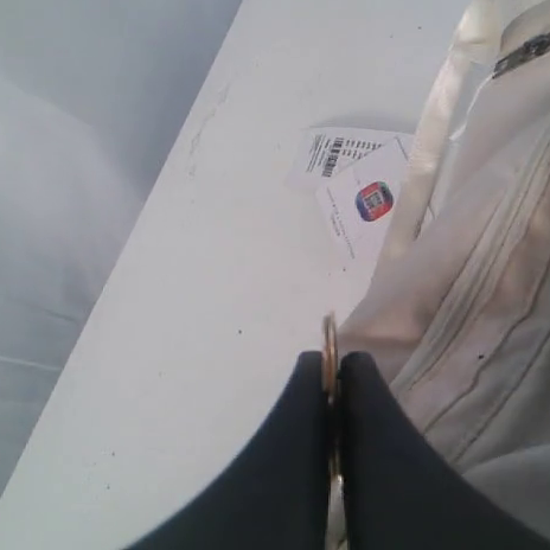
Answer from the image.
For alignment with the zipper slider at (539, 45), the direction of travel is right.
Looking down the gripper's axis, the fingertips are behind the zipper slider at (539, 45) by 0.176m.
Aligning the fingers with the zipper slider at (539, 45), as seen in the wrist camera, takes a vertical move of 0.061m up.
